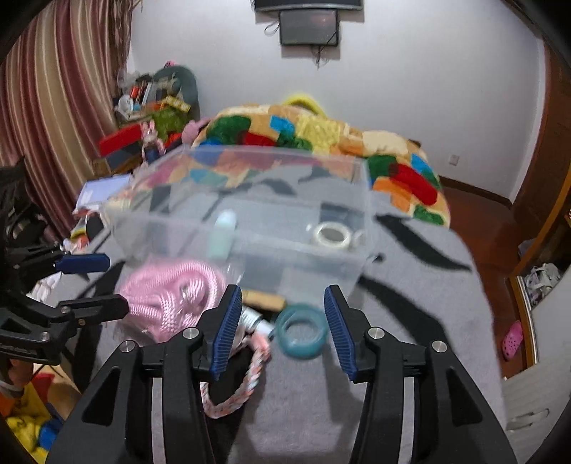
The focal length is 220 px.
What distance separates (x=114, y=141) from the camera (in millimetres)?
872

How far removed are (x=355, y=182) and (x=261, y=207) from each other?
0.125m

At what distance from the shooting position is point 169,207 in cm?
28.6

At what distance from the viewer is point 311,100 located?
54.67 inches

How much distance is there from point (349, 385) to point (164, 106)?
1.899 meters

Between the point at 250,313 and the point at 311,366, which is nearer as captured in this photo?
the point at 311,366

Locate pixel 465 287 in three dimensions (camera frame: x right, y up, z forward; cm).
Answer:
(20.4, -5.5, 17.4)

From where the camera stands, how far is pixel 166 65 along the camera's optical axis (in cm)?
129.1

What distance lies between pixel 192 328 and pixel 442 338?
0.635 feet

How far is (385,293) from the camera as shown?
18.4 cm

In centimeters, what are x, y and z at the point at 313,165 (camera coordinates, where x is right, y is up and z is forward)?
(4.1, 8.7, 25.3)

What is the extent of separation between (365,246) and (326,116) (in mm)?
1634

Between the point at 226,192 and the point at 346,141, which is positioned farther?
the point at 346,141

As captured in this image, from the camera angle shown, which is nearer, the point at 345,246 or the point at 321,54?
the point at 345,246

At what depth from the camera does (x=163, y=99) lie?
133.7 cm

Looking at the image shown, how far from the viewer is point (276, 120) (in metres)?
0.718

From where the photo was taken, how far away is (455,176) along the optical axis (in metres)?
1.412

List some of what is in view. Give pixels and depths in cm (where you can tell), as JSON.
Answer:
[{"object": "braided pink-white cord", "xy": [243, 386]}, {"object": "brown stick", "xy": [266, 300], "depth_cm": 16.3}, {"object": "teal ring", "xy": [302, 330]}, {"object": "pale green tube", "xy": [223, 232], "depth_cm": 14.4}]
